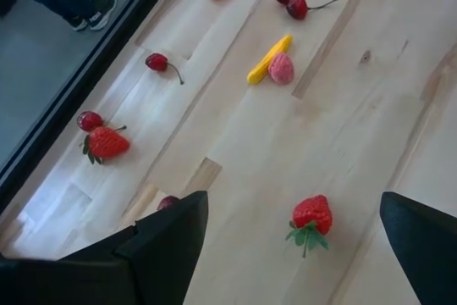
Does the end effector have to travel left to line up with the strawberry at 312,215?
no

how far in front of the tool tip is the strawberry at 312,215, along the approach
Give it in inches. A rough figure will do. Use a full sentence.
The gripper's remaining advance to be level with the strawberry at 312,215 is 3 in.

